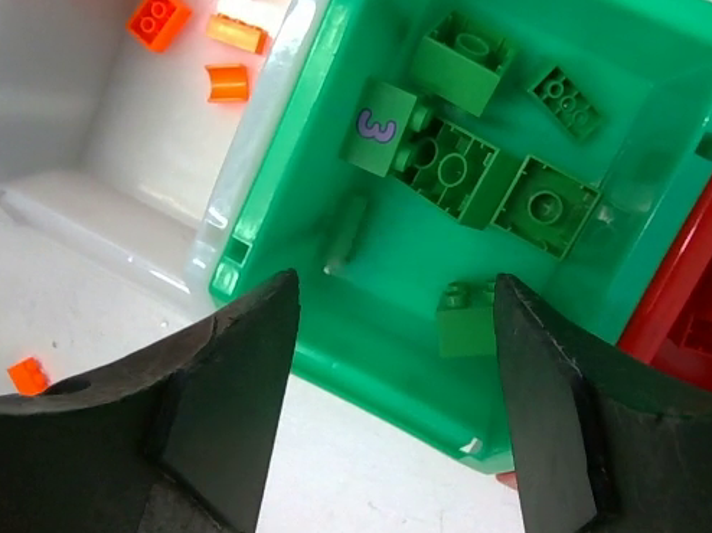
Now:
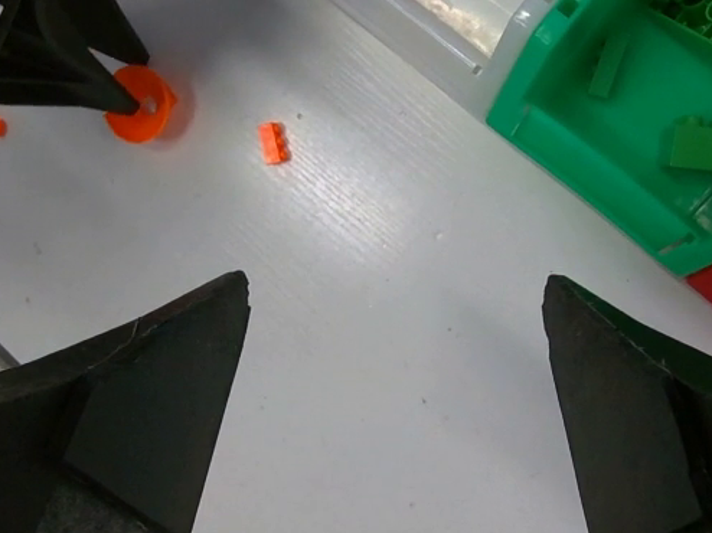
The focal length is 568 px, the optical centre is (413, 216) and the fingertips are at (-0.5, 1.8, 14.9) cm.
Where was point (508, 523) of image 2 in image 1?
out of view
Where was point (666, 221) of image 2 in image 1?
[448, 428]
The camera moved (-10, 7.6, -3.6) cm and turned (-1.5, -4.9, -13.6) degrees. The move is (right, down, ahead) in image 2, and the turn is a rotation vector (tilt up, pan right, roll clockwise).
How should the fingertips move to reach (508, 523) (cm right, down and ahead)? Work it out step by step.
Match in image 1: out of view, so can't triangulate
Depth ≈ 33.2 cm
Right of the camera ≈ 5.6 cm
Down from the camera ≈ 18.2 cm
From the fingertips = (right, down, depth) − fingertips = (5.6, 18.2, 33.2) − (-0.5, 1.8, 14.9) = (6.1, 16.4, 18.3) cm
Between the fingers? no
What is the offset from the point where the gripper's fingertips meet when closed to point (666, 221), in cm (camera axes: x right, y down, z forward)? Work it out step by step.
Match in image 1: (448, 428)
Lens distortion: small
Corrected for the turn = (448, 428) rotated by (1.5, 4.9, 13.6) degrees = (447, 420)
Shift in x = 447 − 666 = -219 px
Pixels from centre = 447 − 413 = 34 px
Depth = (focal length × move right − pixels from centre × move ahead) ÷ shift = (568 × (-10) − 34 × (-3.6)) ÷ (-219) = (-5680 − (-122.4)) ÷ (-219) = -5557.6 ÷ (-219) = 25.4 cm
Right of the camera = (x − centre x) × depth ÷ focal length = (666 − 413) × 25.4 ÷ 568 = 11.3 cm
Down from the camera = (y − centre y) × depth ÷ focal length = (221 − 216) × 25.4 ÷ 568 = 0.2 cm
From the fingertips = (right, down, depth) − fingertips = (11.3, 0.2, 25.4) − (-0.5, 1.8, 14.9) = (11.8, -1.6, 10.5) cm
Between the fingers? no
